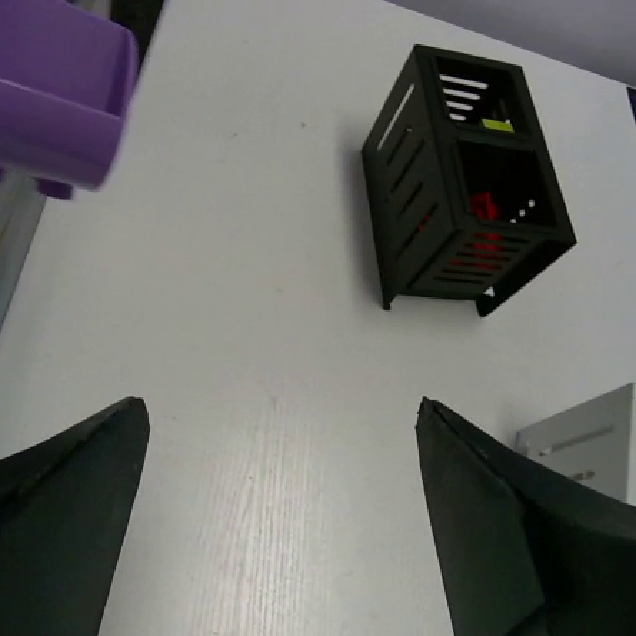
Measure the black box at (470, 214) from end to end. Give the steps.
Real size ≈ 23.6 cm
Endpoints: (448, 50), (484, 315)
Size in pixels = sqrt((484 - 448)^2 + (315 - 50)^2) = 267 px
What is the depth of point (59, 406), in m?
0.399
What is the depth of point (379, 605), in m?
0.406
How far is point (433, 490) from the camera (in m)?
0.135
